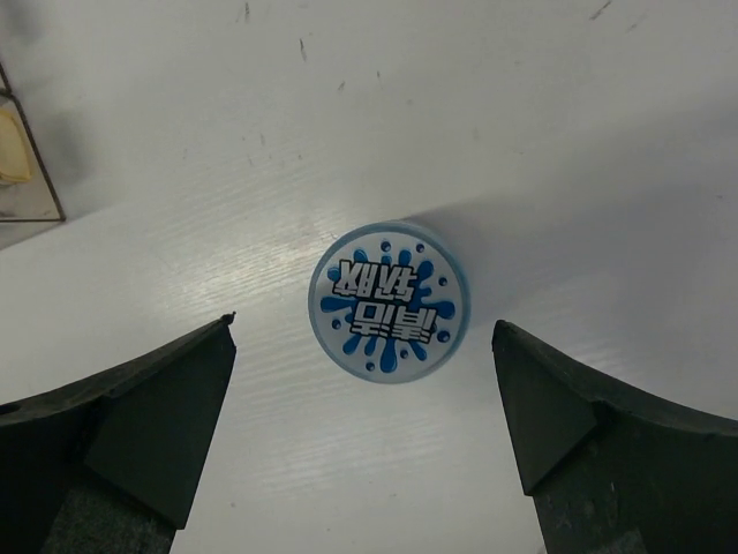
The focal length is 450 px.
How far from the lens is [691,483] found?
55 mm

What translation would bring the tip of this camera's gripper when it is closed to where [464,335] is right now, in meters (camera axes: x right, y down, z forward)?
(0.039, 0.005, 0.025)

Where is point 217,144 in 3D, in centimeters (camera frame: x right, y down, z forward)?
(-9.0, -7.2, 25.2)

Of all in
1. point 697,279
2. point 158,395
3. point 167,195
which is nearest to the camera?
point 158,395

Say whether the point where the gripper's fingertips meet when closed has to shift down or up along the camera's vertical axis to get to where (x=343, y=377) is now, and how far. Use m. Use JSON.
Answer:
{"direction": "down", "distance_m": 0.040}

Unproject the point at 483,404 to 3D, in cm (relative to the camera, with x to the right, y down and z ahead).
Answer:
(5.7, 7.1, 24.7)

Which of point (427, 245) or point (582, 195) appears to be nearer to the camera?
point (427, 245)

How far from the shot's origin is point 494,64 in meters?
0.227

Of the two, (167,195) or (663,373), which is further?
(167,195)

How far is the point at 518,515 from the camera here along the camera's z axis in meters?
0.251

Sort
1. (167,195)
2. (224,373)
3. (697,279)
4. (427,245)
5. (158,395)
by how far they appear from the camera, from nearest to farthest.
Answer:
1. (158,395)
2. (224,373)
3. (427,245)
4. (697,279)
5. (167,195)

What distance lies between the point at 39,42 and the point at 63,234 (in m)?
0.112

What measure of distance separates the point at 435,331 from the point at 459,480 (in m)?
0.124

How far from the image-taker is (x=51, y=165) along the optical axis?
268 millimetres

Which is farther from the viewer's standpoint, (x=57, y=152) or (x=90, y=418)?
(x=57, y=152)

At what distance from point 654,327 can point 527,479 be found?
0.514 feet

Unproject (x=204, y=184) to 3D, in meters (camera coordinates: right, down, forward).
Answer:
(-0.099, -0.051, 0.255)

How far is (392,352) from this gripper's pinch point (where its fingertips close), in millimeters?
34

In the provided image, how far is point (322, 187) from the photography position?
0.246 m

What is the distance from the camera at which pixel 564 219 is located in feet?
0.756

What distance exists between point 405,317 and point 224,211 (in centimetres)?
13.6

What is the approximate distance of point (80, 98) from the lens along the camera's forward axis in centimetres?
26.1

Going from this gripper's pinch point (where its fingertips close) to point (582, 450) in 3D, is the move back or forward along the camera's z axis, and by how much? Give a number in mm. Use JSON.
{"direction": "back", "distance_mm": 66}

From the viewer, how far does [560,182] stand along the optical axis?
22.9cm

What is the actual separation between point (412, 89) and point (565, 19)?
81 millimetres

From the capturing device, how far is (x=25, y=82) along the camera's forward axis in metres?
0.264

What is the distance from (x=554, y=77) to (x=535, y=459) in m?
0.190
